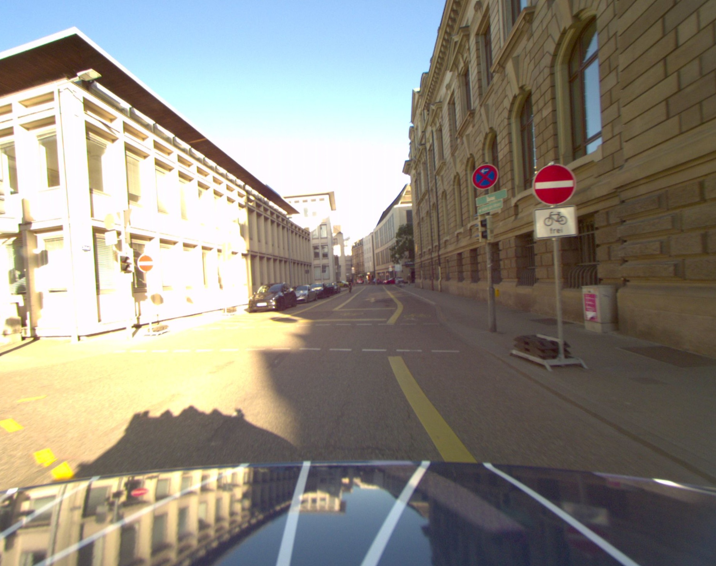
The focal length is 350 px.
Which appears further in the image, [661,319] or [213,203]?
[213,203]

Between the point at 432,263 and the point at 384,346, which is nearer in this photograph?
the point at 384,346

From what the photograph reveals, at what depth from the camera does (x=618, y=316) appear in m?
8.06

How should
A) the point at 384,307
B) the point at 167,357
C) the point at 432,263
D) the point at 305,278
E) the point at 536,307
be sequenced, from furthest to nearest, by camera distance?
the point at 305,278
the point at 432,263
the point at 384,307
the point at 536,307
the point at 167,357

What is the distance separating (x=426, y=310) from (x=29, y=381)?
14436mm

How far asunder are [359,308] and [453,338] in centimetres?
973

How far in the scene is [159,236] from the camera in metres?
14.8

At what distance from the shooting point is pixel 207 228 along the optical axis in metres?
20.0

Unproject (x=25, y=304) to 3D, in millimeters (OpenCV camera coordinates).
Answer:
(-11955, 751, 10983)

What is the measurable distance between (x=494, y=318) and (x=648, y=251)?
18.8 ft

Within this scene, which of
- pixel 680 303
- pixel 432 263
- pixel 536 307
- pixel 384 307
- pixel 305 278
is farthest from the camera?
pixel 305 278

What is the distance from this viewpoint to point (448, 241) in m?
26.9

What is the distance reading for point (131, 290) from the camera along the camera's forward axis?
12776mm

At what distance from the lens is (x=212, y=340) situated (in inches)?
411

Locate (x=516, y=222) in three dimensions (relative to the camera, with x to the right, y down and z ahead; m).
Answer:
(5.55, -2.19, 13.79)

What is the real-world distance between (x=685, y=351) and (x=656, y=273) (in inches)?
54.0

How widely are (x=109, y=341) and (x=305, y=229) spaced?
3774 cm

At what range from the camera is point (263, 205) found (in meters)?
30.1

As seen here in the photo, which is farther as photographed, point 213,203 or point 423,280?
point 423,280

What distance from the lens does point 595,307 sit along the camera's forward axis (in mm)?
8356

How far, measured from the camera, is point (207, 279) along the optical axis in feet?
66.7

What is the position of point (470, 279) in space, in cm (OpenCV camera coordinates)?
(597, -17, 2061)

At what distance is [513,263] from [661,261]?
24.0ft
